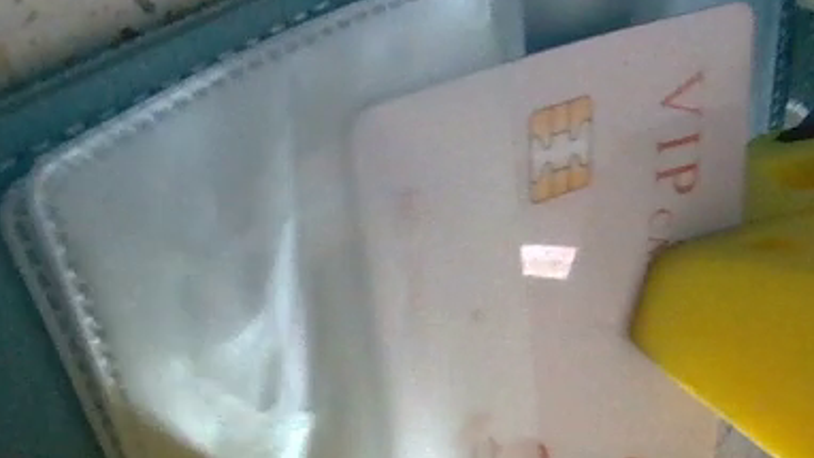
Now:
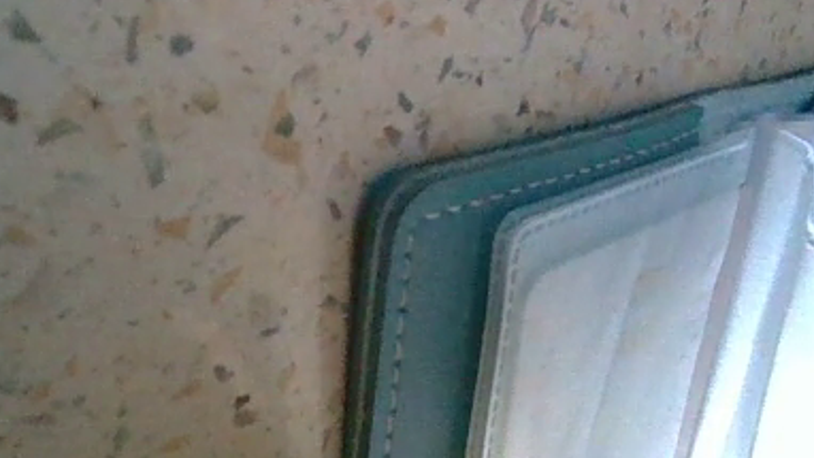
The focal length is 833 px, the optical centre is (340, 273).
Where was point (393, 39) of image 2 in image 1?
out of view
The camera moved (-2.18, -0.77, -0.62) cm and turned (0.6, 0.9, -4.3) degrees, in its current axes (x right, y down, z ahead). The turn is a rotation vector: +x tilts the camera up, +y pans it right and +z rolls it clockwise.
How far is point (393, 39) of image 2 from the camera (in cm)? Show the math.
In image 1: out of view, so can't triangulate
Depth: about 7.2 cm
